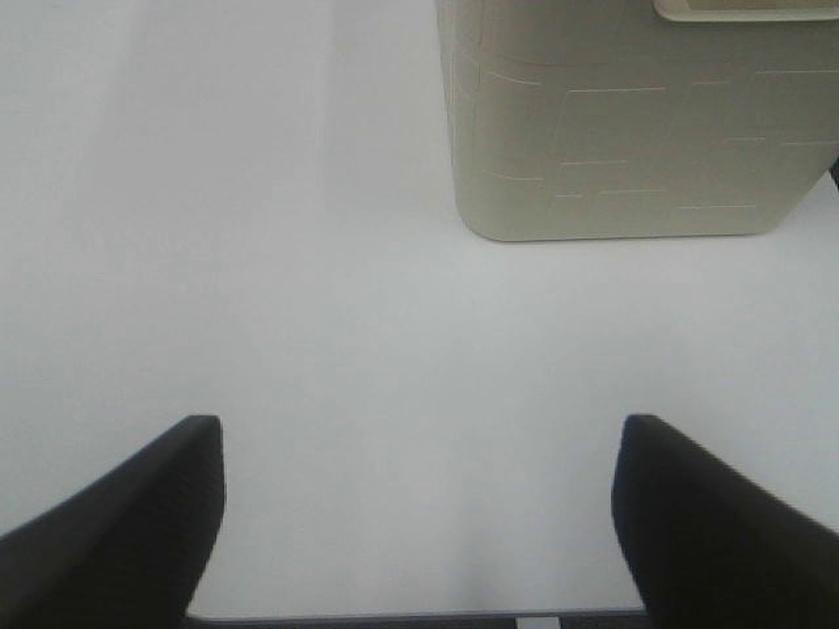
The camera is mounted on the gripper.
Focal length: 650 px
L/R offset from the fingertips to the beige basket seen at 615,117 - 10.0 cm to the right.
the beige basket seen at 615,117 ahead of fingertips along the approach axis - 22.6 cm.
